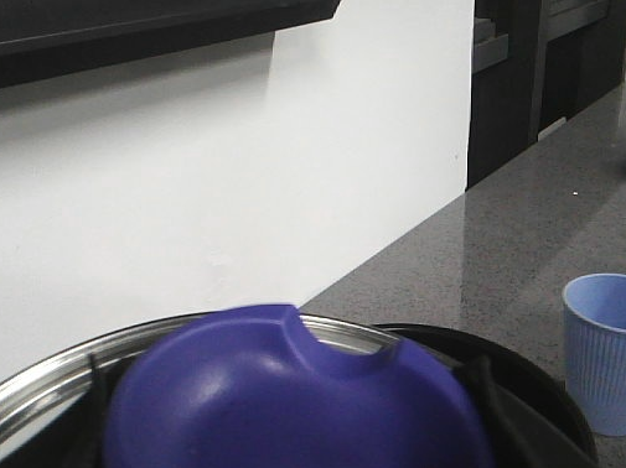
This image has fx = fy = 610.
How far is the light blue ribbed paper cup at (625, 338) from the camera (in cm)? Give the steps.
True span ~ 12.2 cm
Endpoints: (625, 275), (625, 435)
Span in pixels = 435 - 275 = 160 px
Distance = focal length * true span / span in pixels = 610 * 12.2 / 160 = 46.5 cm
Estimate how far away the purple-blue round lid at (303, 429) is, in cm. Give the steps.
True span ~ 5.2 cm
Endpoints: (105, 429), (482, 429)
Span in pixels = 482 - 105 = 377 px
Distance = focal length * true span / span in pixels = 610 * 5.2 / 377 = 8.4 cm
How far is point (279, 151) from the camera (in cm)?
58.2
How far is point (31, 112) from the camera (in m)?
0.39
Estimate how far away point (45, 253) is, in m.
0.42
